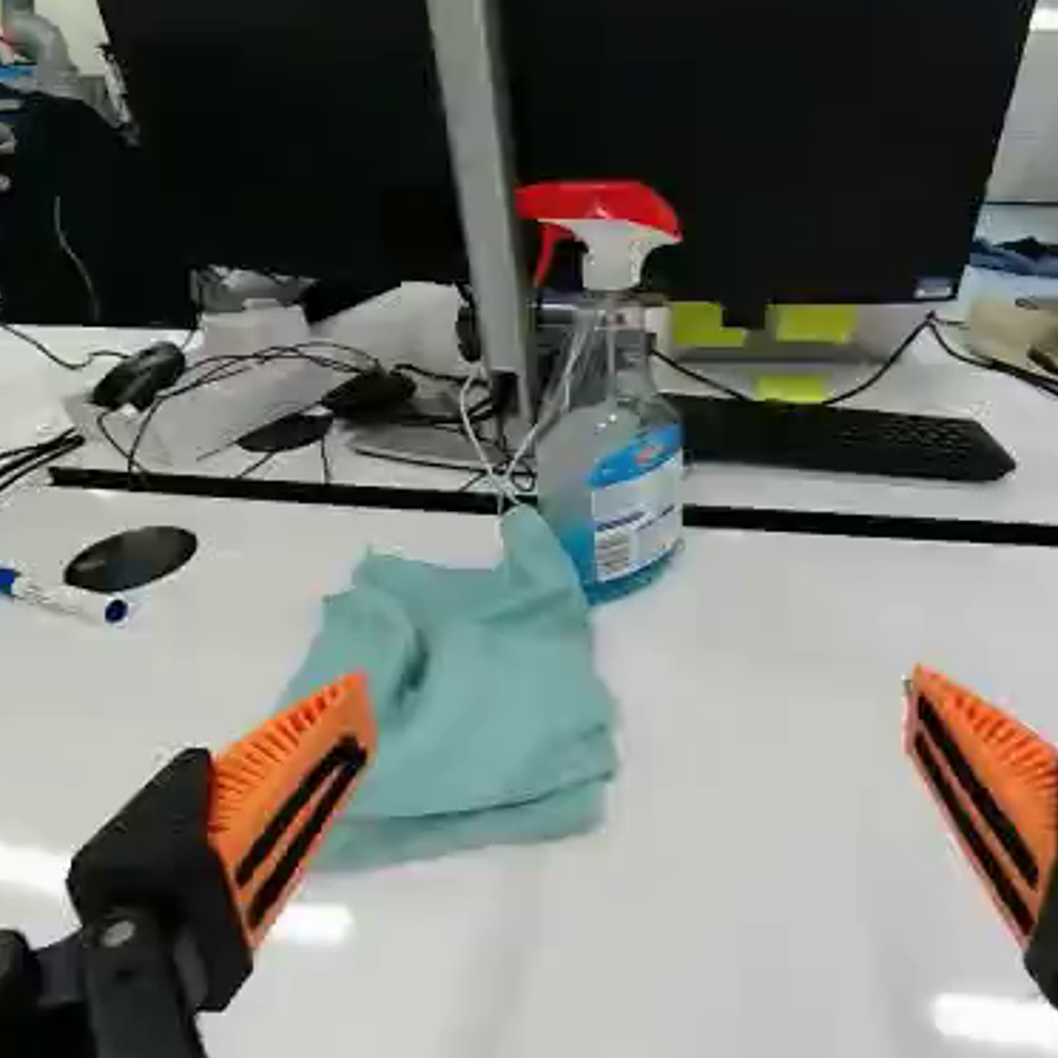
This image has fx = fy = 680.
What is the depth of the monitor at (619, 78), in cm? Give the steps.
True size ~ 69.3 cm
Edge pixels: (123, 78), (1013, 78)
Size in pixels = 1013 - 123 = 890 px
Distance from the camera = focal length * true size / size in pixels = 680 * 69.3 / 890 = 52.9 cm
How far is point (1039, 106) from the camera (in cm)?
443.0
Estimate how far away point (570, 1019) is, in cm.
27.0
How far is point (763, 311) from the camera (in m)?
0.637
